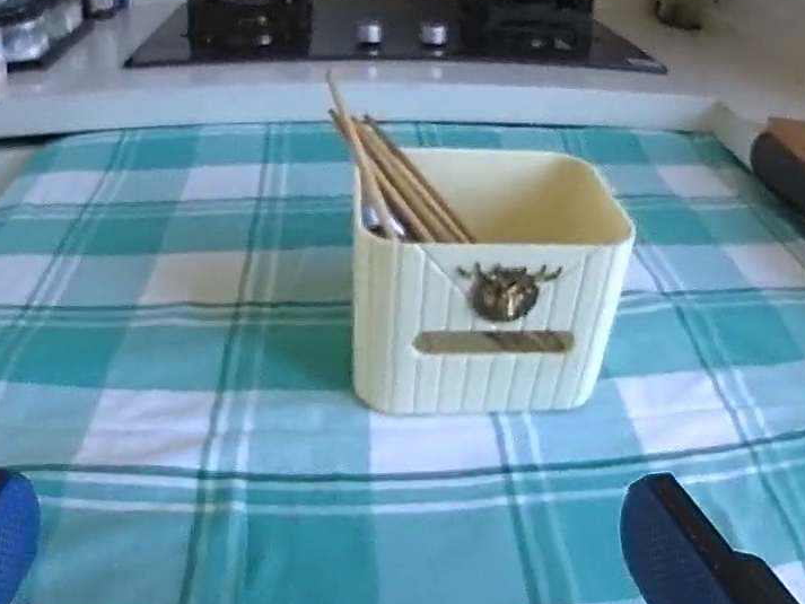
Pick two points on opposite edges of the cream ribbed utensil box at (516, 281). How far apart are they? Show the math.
Actual size ≈ 15.4 cm
Edge pixels: (353, 281), (622, 281)
Size in the image = 622 - 353 = 269 px
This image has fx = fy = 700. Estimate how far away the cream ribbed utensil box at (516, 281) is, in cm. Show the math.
Depth = focal length · actual size / size in the image = 700 · 15.4 / 269 = 40.1 cm
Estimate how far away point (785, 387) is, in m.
0.427
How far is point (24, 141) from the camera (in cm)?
83.7
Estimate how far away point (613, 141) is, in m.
0.774
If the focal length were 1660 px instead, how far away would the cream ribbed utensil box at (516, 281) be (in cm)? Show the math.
Depth = focal length · actual size / size in the image = 1660 · 15.4 / 269 = 95.0 cm
